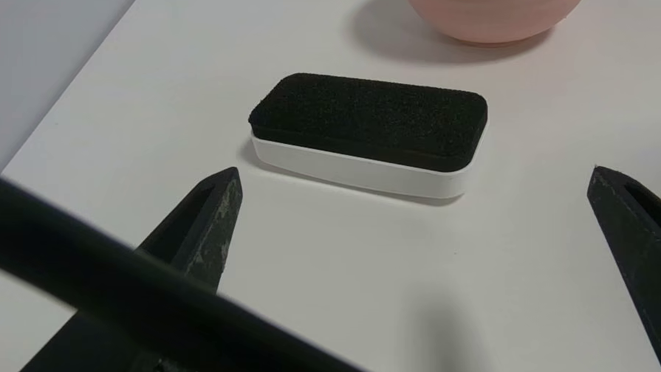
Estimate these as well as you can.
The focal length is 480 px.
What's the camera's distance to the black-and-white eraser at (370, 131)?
around 9.4 inches
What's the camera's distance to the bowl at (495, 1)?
around 11.0 inches
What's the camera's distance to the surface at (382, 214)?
around 9.4 inches
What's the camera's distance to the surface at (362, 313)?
around 7.9 inches
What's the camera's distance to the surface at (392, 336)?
around 7.5 inches
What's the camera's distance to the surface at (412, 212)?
around 9.3 inches
